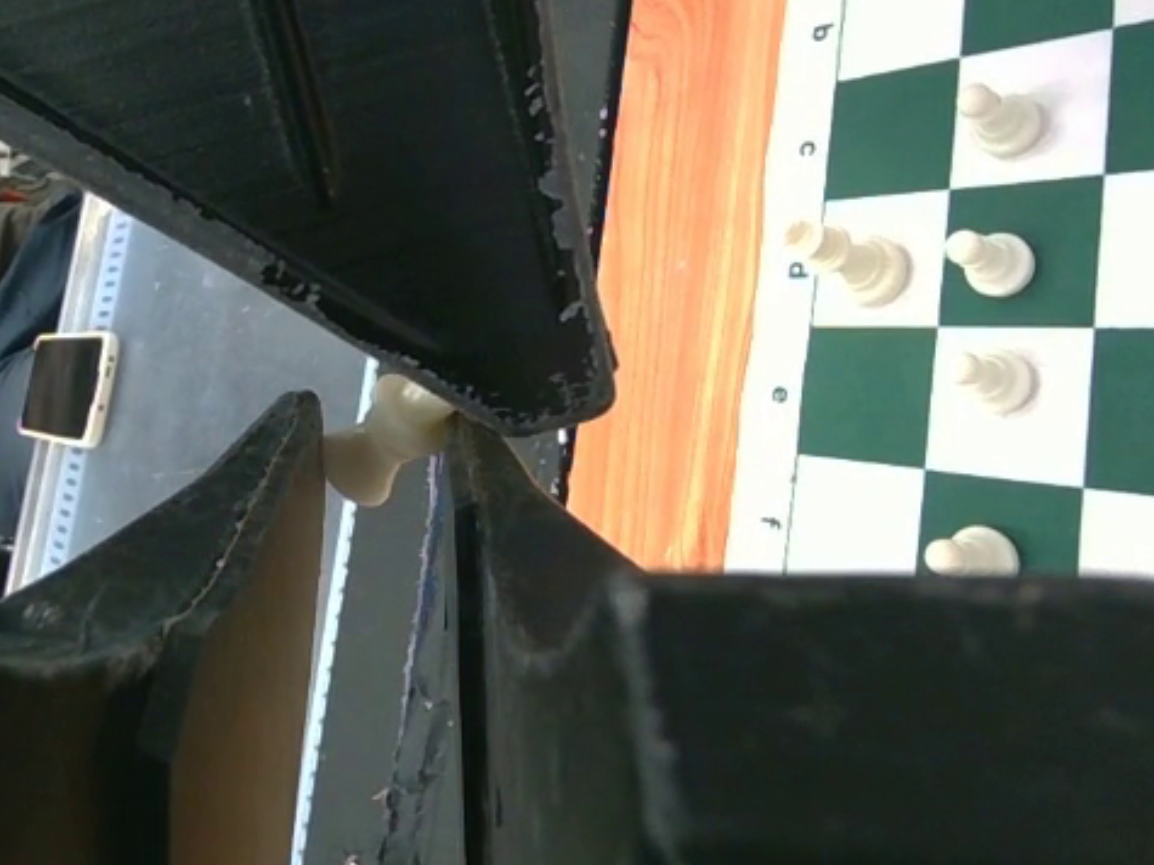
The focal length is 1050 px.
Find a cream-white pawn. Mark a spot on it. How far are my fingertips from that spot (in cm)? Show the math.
Where the fingertips would meet: pixel (382, 424), depth ≈ 14.9 cm
Cream-white pawn: pixel (868, 261), depth ≈ 27.8 cm
Forward = object depth - fingertip depth = 27.8 - 14.9 = 12.9 cm
Right of the fingertips ≈ 12.5 cm
Down from the fingertips ≈ -2.8 cm
Straight-line distance = √(forward² + right² + down²) = √(12.9² + 12.5² + (-2.8)²) = 18.2 cm
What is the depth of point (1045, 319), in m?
0.249
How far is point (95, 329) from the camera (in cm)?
76.5
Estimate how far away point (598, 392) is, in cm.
11.0
